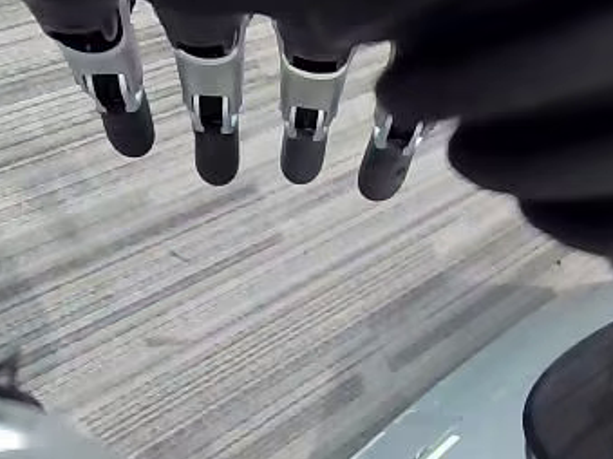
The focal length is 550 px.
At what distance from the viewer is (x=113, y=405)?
1.847 ft

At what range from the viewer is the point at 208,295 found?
0.631 m

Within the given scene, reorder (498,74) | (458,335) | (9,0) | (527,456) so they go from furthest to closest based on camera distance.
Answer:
1. (458,335)
2. (9,0)
3. (527,456)
4. (498,74)

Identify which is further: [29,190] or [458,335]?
[458,335]

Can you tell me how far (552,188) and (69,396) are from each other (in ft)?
1.893

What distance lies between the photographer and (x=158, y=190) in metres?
0.630

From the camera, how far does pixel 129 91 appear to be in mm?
156

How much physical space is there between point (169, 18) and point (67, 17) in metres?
0.019

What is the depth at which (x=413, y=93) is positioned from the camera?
0.249 feet

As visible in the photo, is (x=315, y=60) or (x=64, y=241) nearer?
(x=315, y=60)

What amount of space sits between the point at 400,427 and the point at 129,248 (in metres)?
0.378

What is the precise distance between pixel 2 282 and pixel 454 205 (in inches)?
23.38

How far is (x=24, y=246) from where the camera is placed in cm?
56.0

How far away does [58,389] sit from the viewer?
54.5cm

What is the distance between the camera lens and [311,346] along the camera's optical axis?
674mm

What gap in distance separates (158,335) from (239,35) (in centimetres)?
51.4

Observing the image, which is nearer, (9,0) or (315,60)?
(315,60)

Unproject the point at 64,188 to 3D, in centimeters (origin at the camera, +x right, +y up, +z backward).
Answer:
(-25.7, 4.1, -58.7)

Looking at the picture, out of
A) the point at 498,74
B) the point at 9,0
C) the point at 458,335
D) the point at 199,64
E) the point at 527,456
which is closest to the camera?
the point at 498,74

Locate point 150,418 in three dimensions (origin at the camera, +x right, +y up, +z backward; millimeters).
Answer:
(-169, -205, -577)

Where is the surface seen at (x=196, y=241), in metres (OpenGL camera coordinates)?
(-0.129, -0.015, -0.637)

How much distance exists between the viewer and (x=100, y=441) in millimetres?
551

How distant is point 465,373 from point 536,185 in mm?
633
